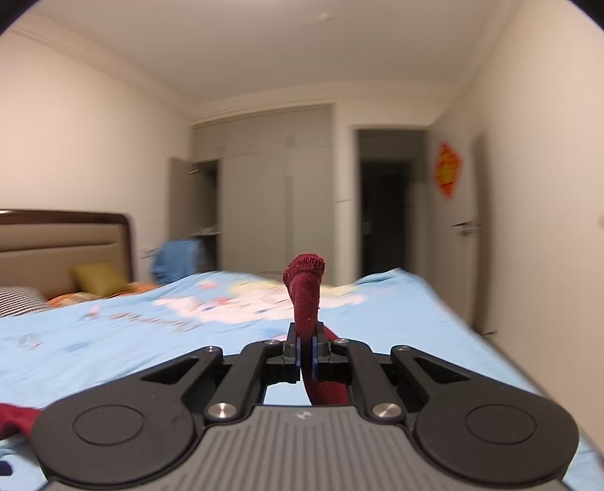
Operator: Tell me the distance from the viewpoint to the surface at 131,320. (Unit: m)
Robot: Approx. 0.854 metres
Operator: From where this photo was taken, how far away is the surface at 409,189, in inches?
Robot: Approx. 153.9 inches
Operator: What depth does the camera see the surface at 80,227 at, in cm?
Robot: Approx. 149.5 centimetres
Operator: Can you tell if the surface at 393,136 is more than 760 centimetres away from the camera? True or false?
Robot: False
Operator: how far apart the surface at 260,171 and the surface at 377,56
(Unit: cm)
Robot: Approx. 171.5 centimetres
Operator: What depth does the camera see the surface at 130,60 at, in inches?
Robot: Approx. 70.0 inches
